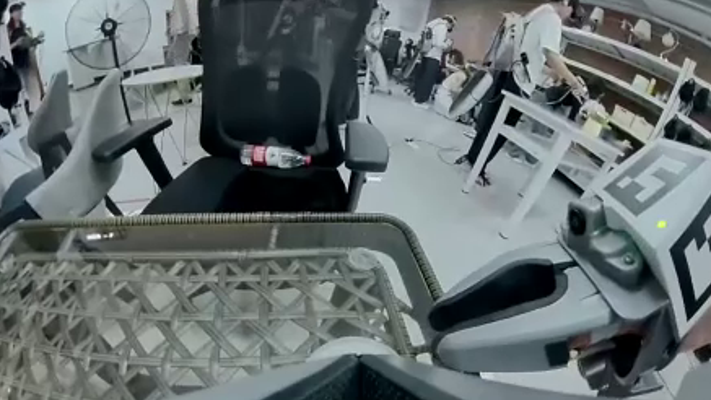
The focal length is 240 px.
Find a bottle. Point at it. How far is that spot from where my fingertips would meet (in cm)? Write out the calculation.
Where the fingertips would meet: pixel (371, 347), depth ≈ 11.0 cm
Bottle: pixel (279, 158), depth ≈ 76.2 cm
Forward = object depth − fingertip depth = 76.2 − 11.0 = 65.2 cm
Right of the fingertips ≈ -25.2 cm
Down from the fingertips ≈ -30.2 cm
Distance = √(forward² + right² + down²) = √(65.2² + (-25.2)² + (-30.2)²) = 76.1 cm
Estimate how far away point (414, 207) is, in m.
1.52
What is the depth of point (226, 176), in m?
0.67
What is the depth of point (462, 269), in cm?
119.8
